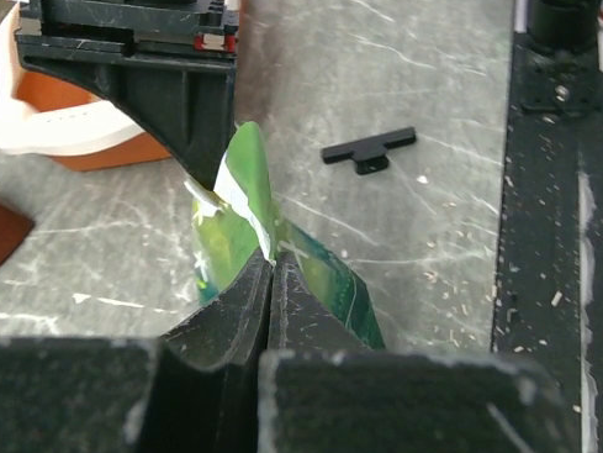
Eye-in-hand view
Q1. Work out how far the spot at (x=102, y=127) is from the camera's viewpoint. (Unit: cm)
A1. 48.2 cm

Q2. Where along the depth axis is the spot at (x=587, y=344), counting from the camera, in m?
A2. 0.360 m

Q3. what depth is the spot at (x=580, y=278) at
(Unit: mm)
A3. 386 mm

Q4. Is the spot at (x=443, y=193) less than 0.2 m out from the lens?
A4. No

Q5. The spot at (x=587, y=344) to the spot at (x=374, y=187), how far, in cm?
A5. 22.6 cm

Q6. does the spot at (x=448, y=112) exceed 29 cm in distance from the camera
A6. Yes

